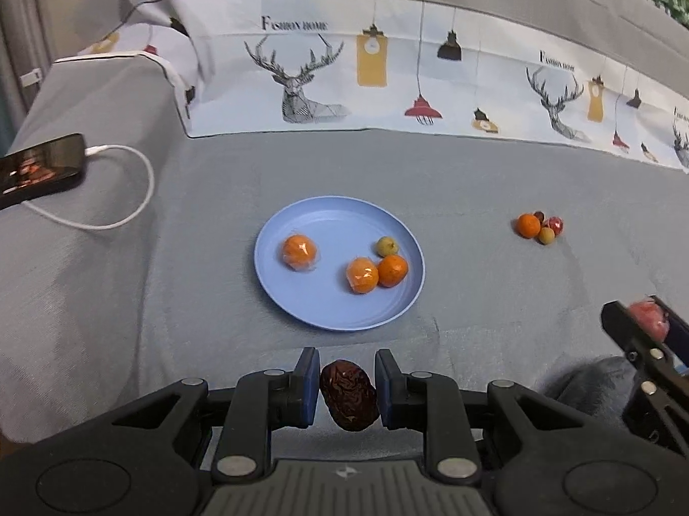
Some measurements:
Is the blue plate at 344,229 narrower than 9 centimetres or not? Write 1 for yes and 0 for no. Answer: 0
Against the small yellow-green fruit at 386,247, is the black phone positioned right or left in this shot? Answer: left
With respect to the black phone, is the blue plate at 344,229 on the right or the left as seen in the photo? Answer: right
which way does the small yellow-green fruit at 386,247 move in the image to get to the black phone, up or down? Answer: up
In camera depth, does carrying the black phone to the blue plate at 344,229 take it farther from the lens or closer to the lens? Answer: farther
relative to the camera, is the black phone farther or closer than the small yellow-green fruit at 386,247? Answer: closer
